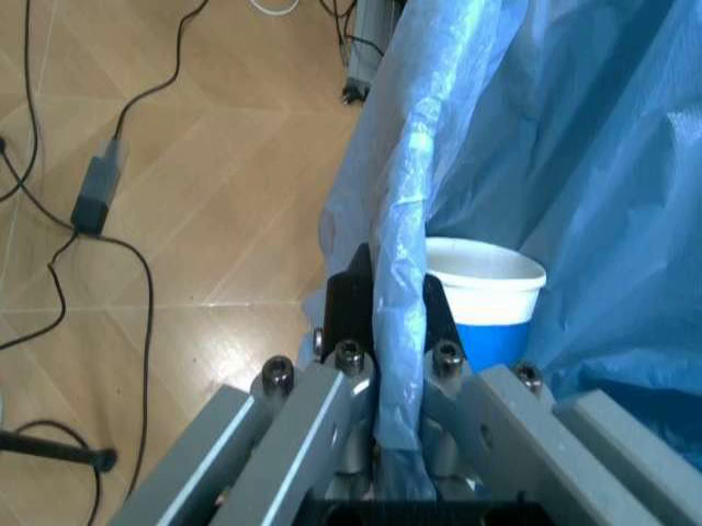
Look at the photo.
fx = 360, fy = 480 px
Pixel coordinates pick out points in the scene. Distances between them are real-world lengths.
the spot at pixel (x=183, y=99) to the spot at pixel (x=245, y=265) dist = 37.2 centimetres.
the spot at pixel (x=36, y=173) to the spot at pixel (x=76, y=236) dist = 14.7 centimetres.
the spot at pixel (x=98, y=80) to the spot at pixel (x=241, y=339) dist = 60.5 centimetres.
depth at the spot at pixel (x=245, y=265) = 82.1 centimetres.
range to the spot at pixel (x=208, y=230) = 82.5 centimetres.
